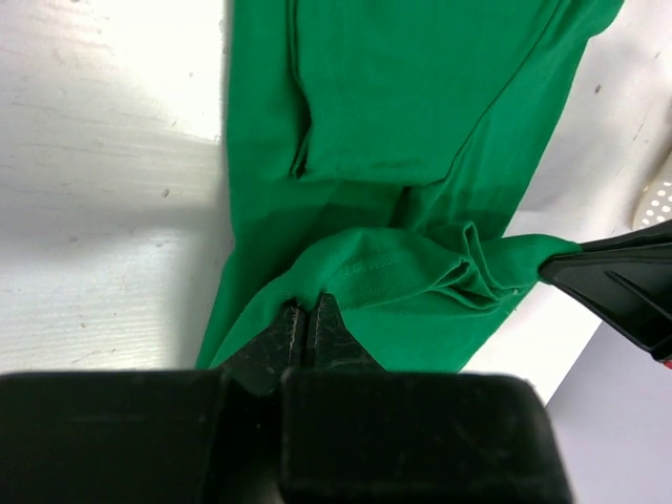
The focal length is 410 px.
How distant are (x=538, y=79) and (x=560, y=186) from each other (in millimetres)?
133

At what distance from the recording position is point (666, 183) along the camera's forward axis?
1.364ft

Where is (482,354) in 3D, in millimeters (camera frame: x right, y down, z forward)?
(154, 98, 410)

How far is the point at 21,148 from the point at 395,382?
0.14 metres

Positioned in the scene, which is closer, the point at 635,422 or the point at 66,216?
the point at 66,216

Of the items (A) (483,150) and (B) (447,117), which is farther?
(A) (483,150)

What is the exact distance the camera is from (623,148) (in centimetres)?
35.6

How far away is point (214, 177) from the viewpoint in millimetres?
159

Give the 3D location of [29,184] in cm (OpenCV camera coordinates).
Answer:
(-9.2, -2.2, 12.6)

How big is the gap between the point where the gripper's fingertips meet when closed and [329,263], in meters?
0.02

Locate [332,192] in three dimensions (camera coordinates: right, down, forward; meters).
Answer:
(0.002, -0.028, 0.182)

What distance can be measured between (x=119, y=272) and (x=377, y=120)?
118mm

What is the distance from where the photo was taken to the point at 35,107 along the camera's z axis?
0.385 ft

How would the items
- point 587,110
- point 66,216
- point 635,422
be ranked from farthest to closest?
point 635,422, point 587,110, point 66,216

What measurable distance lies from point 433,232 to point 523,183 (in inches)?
3.41

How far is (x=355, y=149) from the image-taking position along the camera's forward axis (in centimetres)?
16.9

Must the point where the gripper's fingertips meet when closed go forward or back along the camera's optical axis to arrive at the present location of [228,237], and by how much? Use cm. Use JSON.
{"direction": "forward", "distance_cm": 2.6}

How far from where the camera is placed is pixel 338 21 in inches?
5.66

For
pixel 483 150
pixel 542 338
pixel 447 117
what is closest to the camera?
pixel 447 117

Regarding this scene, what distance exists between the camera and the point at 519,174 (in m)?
0.26

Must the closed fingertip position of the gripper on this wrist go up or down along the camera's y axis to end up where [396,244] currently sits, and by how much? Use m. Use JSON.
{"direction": "up", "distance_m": 0.022}

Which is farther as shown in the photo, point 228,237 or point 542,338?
point 542,338

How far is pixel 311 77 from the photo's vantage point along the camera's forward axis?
0.482 feet

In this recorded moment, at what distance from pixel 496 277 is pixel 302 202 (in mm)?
117

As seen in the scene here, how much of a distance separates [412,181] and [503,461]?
6.94 inches

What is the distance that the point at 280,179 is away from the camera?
0.539 ft

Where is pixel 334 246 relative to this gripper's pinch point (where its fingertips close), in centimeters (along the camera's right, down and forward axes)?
(0.8, -2.1, 2.0)
